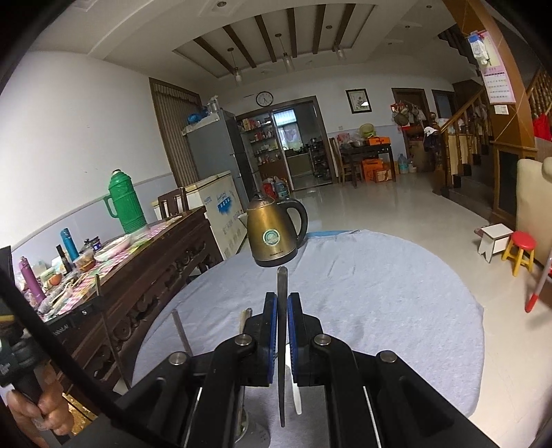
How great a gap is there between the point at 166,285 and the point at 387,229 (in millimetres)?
1998

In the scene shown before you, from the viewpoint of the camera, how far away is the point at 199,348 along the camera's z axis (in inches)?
16.81

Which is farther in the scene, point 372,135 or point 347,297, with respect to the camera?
point 372,135

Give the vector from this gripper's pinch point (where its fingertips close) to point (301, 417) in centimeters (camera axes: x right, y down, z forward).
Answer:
(3.2, 23.2, 11.3)

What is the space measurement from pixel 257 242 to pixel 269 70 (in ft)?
13.904

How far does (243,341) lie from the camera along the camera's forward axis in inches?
3.09

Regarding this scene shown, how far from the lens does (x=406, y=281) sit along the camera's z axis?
1.466 ft

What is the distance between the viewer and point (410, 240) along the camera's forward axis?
1.673 m

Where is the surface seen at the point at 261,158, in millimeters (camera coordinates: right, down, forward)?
(-406, -1902, 4482)

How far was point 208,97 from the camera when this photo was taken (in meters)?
3.371

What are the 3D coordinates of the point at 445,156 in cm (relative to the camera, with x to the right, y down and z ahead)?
(232.0, -120.9, 209.6)

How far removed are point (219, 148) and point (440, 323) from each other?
3047 millimetres

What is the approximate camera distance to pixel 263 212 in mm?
655

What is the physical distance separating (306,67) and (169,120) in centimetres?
302.6

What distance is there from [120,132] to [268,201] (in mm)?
1959

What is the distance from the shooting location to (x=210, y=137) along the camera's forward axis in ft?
8.612

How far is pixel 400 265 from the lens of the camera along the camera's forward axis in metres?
0.510

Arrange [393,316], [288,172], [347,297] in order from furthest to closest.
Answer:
[288,172] → [347,297] → [393,316]

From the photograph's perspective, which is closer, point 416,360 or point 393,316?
point 416,360

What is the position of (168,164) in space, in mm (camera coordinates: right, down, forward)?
(-1375, -968, 2224)

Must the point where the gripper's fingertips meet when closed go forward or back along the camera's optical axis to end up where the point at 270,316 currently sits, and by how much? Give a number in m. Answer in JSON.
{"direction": "back", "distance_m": 0.029}

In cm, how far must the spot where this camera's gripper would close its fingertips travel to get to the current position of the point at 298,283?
45.3

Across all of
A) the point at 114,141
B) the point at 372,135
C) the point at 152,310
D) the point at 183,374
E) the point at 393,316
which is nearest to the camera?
the point at 183,374

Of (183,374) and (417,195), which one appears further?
(417,195)

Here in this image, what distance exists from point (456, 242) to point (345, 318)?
1733mm

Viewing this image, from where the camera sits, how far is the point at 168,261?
0.706 meters

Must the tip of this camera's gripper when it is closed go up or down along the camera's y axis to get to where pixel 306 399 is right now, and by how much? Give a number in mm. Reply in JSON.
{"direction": "down", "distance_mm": 215}
